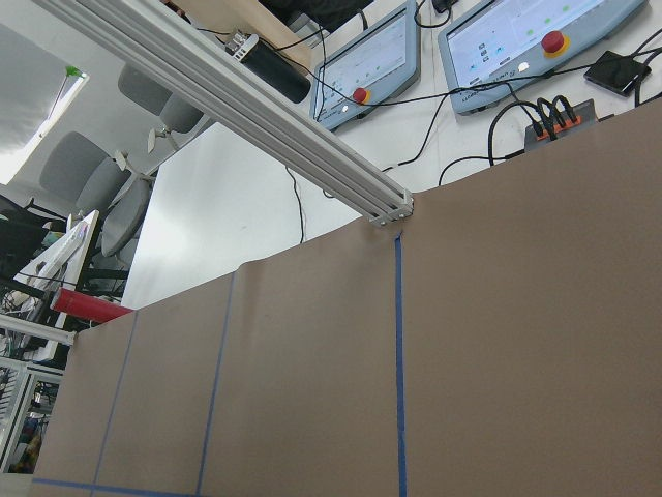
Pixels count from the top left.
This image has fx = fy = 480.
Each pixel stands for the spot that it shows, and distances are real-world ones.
The distance of pixel [112, 312] from pixel [273, 360] is about 32.1 in.
Pixel [392, 426] has a depth from the camera of 22.0 in.
The picture puts pixel [273, 360] at a depth of 29.7 in.
Between pixel [112, 312] and pixel [297, 300], the more distant from the lens is pixel [112, 312].
Of pixel [413, 42] and pixel [572, 199], the more distant from the viewpoint is pixel [413, 42].
